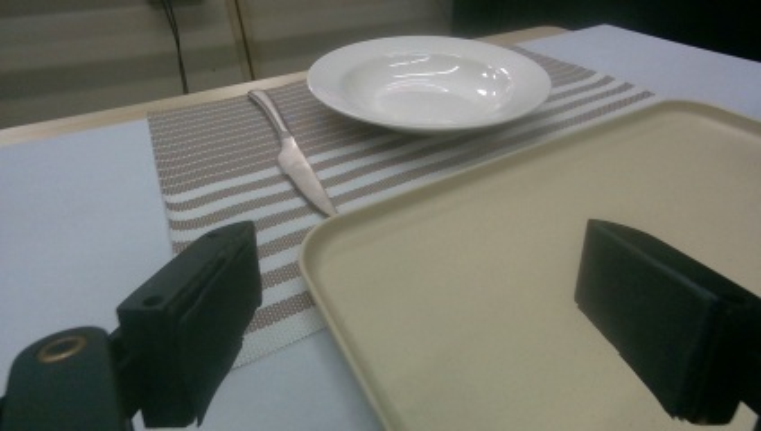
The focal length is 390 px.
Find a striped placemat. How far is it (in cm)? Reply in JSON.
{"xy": [225, 185], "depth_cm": 27.7}
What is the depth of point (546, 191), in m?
0.27
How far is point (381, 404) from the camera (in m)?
0.16
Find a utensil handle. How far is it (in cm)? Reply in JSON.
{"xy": [257, 94], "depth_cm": 38.5}
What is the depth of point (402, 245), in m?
0.23
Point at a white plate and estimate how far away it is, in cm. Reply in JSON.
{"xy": [424, 85], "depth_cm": 39.7}
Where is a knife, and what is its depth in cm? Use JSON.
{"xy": [291, 158], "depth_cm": 29.6}
